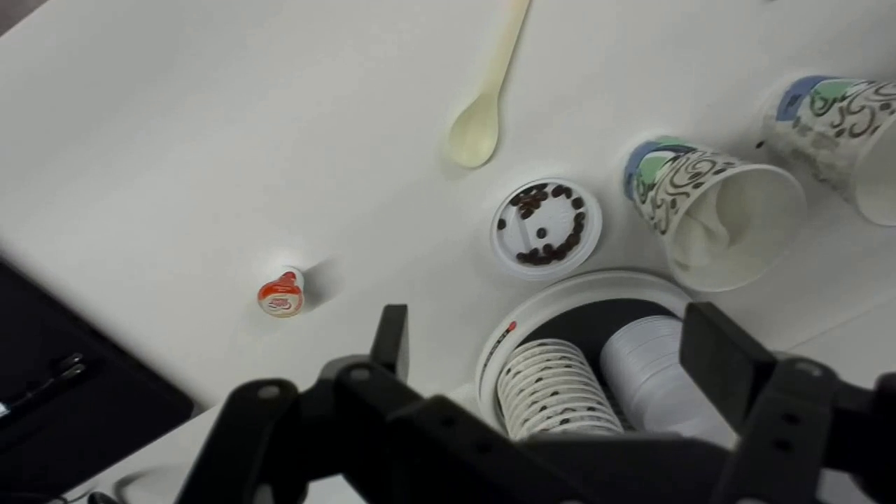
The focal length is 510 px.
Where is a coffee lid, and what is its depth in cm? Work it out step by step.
Pixel: (555, 222)
Edges: (508, 266), (585, 189)
Apparent size = √((585 - 508)² + (266 - 189)²) = 109 px
Physical size ≈ 8.8 cm
Depth = focal length × physical size / apparent size = 510 × 8.8 / 109 = 41.2 cm
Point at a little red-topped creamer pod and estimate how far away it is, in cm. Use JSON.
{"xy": [280, 299], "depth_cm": 39.2}
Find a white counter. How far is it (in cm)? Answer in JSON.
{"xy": [336, 175], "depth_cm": 38.0}
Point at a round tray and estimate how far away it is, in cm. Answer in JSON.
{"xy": [615, 285], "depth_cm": 43.6}
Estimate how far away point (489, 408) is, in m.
0.473
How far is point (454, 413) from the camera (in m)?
0.094
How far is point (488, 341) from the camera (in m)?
0.467
